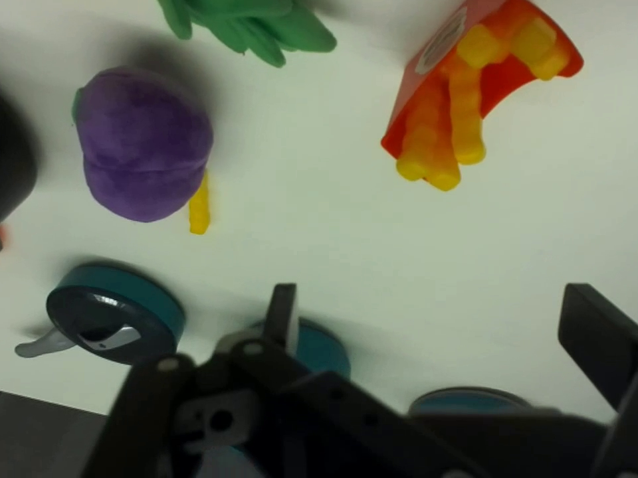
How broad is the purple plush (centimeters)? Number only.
6.4
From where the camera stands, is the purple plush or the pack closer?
pack
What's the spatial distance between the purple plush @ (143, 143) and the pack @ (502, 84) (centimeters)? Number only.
16.4
